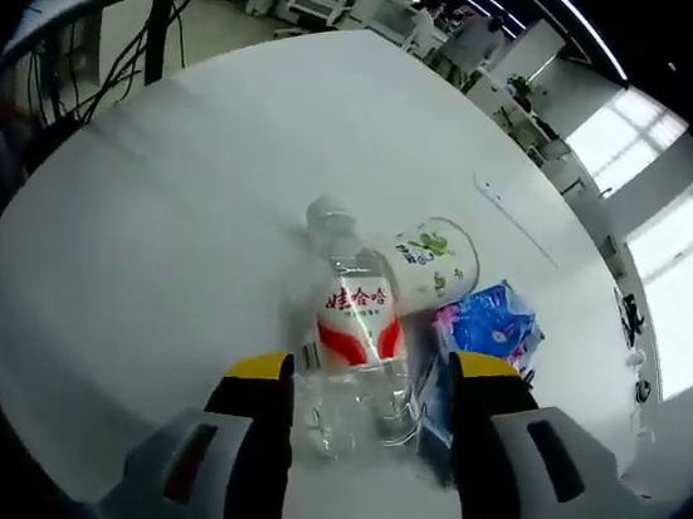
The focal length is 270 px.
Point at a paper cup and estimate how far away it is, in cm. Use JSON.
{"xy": [432, 259], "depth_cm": 18.0}
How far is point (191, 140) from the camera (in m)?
0.191
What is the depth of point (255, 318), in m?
0.157
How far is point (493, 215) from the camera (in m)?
0.402
